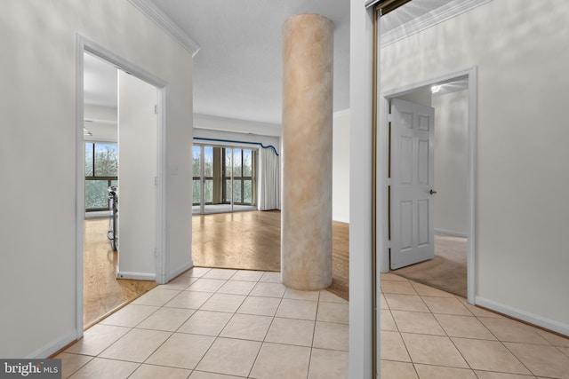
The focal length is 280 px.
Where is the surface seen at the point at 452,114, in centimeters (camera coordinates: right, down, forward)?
(68, -30, 115)

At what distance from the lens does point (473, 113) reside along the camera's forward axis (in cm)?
111

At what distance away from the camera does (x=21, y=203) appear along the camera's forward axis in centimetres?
153

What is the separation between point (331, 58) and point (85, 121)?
6.33 meters

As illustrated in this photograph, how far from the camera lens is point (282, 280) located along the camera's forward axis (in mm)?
2902

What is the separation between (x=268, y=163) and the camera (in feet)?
29.3

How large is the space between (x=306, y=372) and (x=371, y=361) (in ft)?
1.41

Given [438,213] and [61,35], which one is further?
[61,35]

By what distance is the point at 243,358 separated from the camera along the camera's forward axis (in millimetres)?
1666

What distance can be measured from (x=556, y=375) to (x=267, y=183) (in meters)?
8.27

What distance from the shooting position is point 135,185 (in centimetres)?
297

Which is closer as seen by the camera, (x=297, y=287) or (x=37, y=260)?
(x=37, y=260)

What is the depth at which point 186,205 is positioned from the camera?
3.26 meters

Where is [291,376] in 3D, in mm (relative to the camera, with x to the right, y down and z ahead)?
(35, 991, 1503)

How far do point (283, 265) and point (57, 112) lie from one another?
2.19m

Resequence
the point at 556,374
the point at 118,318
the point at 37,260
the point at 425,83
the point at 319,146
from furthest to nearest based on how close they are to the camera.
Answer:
the point at 319,146
the point at 118,318
the point at 37,260
the point at 425,83
the point at 556,374

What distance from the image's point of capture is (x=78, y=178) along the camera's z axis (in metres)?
1.88

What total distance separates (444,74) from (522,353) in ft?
3.30

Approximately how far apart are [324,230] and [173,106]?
2.02m

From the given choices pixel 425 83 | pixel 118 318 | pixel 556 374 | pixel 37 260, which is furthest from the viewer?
pixel 118 318

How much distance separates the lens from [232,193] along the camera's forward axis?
8.48m

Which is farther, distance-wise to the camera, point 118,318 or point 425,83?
point 118,318

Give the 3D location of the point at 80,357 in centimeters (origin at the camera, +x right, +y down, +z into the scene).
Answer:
(-121, 99, 168)
